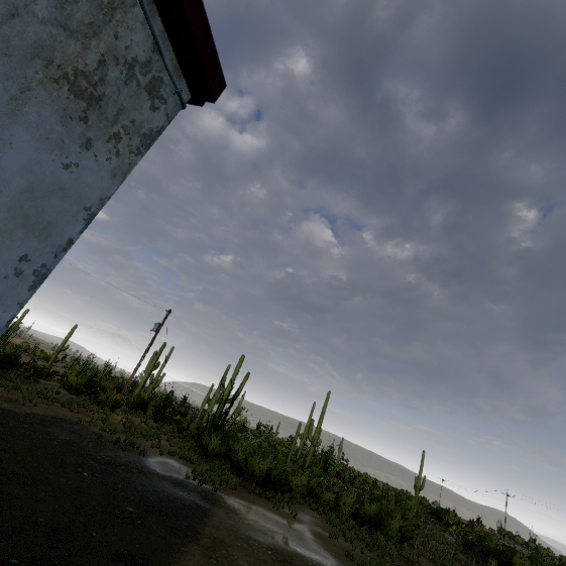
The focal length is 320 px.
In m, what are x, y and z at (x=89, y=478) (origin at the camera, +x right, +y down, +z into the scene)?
(-5.22, 5.28, 9.35)

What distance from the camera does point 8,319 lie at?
4.43 feet

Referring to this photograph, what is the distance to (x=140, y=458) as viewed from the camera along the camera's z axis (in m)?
14.5

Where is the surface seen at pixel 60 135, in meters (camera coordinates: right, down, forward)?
(-0.88, -0.59, 1.30)

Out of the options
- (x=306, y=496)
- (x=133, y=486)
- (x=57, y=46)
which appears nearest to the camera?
(x=57, y=46)

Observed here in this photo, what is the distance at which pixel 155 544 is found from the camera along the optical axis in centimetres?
722

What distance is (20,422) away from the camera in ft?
40.2

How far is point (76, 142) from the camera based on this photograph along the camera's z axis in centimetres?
137

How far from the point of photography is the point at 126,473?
1133cm

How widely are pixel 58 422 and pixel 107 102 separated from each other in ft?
57.8

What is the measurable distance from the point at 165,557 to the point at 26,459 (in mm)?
4740

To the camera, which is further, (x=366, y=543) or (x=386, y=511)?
(x=386, y=511)

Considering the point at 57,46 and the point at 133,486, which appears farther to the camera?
the point at 133,486

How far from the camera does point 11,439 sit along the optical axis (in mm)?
9889

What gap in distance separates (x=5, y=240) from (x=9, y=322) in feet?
1.11

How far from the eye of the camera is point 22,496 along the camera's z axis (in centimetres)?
676

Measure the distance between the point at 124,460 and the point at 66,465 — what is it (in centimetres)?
363

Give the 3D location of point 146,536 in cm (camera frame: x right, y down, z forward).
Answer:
(-290, 542, 739)

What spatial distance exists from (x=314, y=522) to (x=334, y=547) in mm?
3495

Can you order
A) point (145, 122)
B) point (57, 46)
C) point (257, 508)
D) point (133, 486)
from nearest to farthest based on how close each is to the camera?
point (57, 46) < point (145, 122) < point (133, 486) < point (257, 508)

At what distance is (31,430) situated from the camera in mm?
11644

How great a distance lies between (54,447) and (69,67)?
12989 mm

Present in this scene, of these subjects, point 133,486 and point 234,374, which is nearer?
point 133,486
